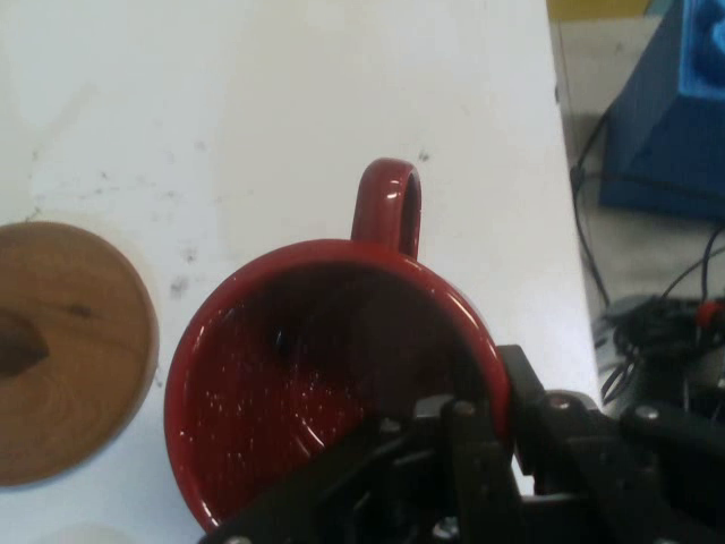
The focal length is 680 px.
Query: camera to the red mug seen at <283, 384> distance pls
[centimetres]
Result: About 22.6 centimetres
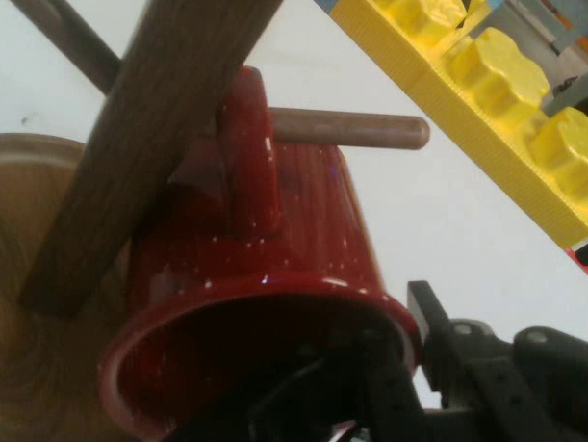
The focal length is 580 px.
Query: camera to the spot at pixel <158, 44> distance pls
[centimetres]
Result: About 13.2 centimetres
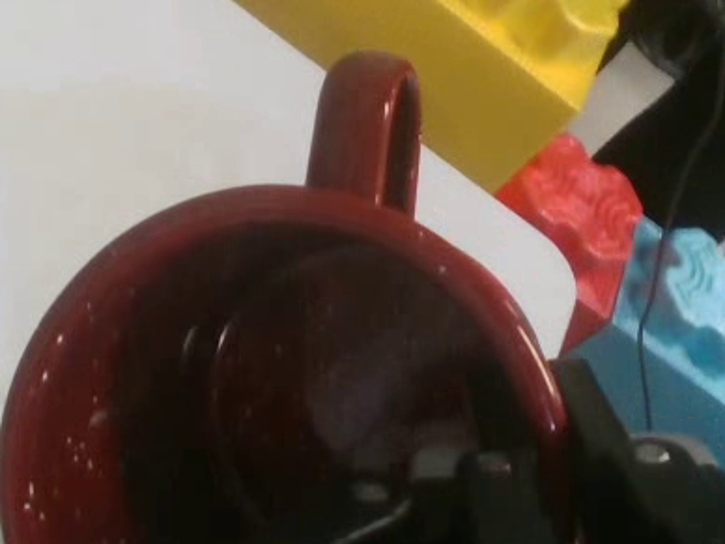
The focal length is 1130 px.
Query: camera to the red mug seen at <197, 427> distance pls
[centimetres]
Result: About 22.5 centimetres
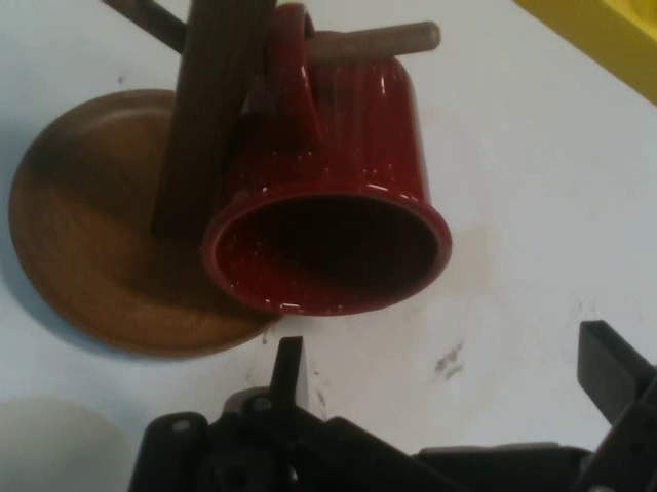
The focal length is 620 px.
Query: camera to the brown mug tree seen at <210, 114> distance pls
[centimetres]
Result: About 22.5 centimetres
